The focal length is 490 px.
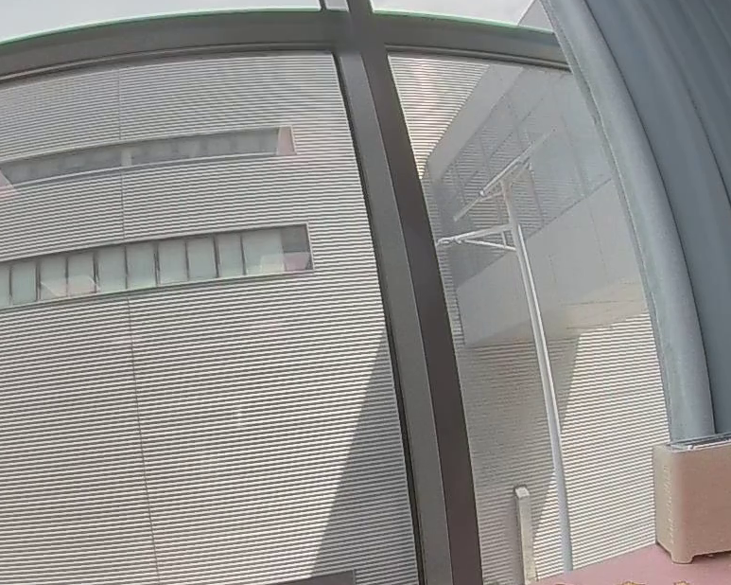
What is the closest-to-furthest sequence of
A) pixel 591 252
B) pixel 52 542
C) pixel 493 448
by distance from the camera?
pixel 52 542
pixel 493 448
pixel 591 252

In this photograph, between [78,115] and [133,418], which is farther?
[78,115]

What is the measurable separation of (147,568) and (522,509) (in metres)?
0.752

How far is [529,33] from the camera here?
1360 mm

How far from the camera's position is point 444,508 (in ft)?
2.800

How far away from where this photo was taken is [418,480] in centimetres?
91.0

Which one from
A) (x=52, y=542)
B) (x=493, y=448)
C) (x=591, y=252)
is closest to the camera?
(x=52, y=542)

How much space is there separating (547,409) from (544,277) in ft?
0.957

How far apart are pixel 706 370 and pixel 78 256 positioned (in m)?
1.333

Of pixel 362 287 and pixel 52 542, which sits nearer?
pixel 52 542

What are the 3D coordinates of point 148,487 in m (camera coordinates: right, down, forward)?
(-0.385, 0.344, 0.782)

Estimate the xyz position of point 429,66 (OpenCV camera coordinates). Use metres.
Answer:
(0.172, -0.568, 1.240)

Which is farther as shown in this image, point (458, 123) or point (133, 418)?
point (458, 123)

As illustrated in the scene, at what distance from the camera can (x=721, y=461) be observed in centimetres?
60.2

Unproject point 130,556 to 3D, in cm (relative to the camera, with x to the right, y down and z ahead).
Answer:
(-41.5, 46.7, 73.4)

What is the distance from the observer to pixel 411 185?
3.466 feet

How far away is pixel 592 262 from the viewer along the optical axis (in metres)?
1.172

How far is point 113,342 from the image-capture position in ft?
2.760

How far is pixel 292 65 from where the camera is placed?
114.3 centimetres

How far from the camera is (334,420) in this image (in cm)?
91.3

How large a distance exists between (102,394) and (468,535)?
73.4 cm

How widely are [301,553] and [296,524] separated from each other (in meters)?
0.055

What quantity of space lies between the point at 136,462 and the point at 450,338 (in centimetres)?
63.8
